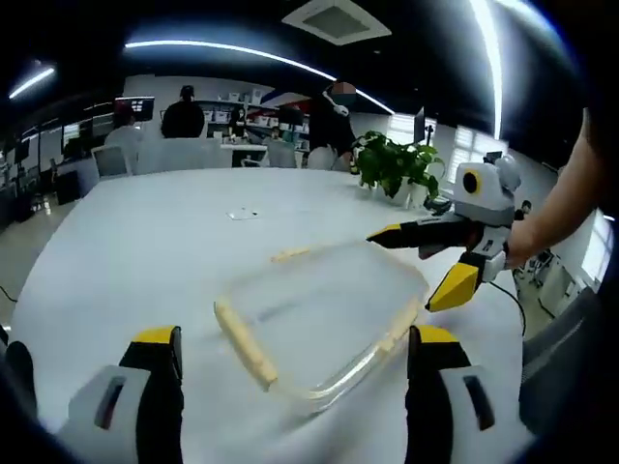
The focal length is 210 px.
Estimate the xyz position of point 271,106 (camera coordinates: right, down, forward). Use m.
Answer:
(-0.848, -3.266, 4.493)

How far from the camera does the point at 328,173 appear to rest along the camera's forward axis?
1182 mm

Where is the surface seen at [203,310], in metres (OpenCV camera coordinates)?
(-0.103, 0.078, 0.182)

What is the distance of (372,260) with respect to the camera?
0.332 m

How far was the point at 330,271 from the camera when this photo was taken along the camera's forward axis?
288 mm

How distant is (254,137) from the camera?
180.28 inches

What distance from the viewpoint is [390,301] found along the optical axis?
24.2 cm

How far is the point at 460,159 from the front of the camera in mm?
3911

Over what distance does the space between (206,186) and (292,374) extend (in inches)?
24.10

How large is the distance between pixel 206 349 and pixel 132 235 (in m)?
0.273

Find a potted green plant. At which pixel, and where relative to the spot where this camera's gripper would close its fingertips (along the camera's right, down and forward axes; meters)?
(396,169), offset (0.334, -0.283, 0.539)

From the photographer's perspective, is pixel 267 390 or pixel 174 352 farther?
pixel 267 390

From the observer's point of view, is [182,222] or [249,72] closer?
[182,222]

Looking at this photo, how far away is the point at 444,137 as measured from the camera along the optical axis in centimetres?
409.9

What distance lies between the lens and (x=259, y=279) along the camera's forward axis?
0.809 ft

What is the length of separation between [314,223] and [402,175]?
45.1 cm

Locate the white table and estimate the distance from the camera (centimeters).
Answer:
[145,242], 26.3 centimeters

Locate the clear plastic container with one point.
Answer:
[324,319]

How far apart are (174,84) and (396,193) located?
17.064ft

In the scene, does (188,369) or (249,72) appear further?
(249,72)
